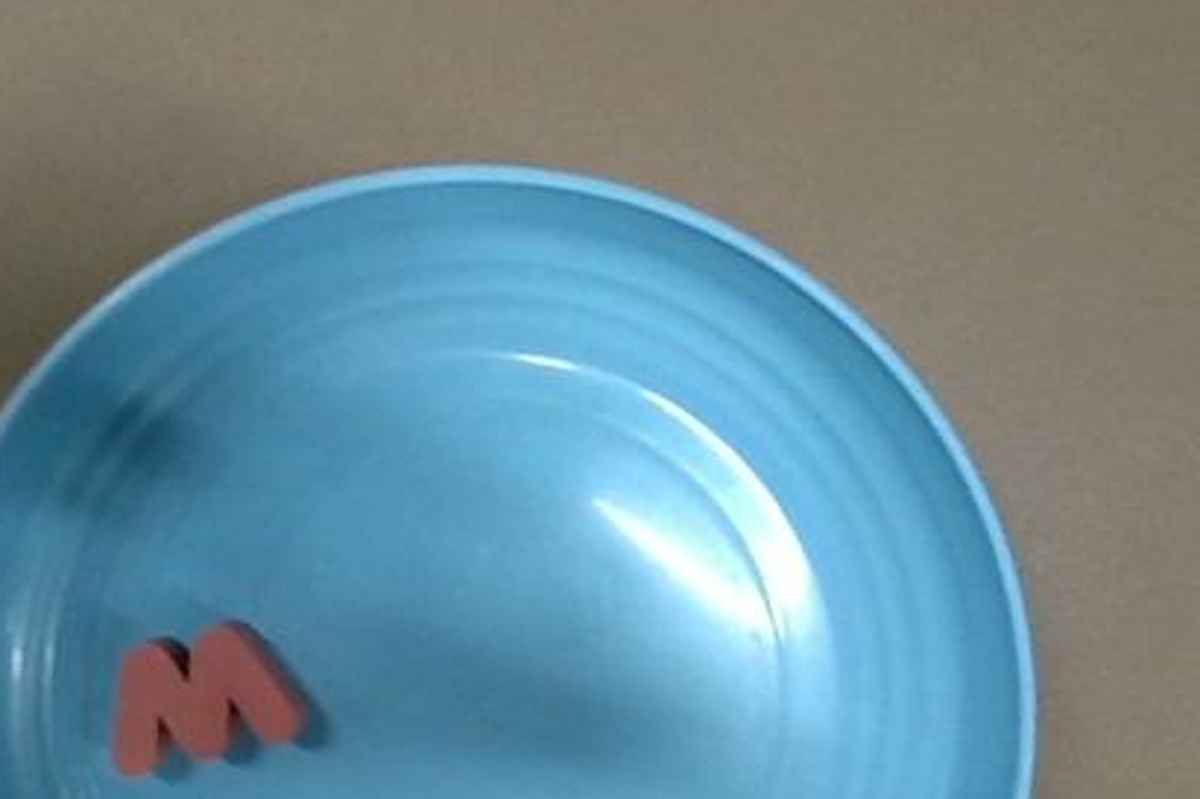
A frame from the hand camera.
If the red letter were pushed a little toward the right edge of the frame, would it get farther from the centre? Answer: no
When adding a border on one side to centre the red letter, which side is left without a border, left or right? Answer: right
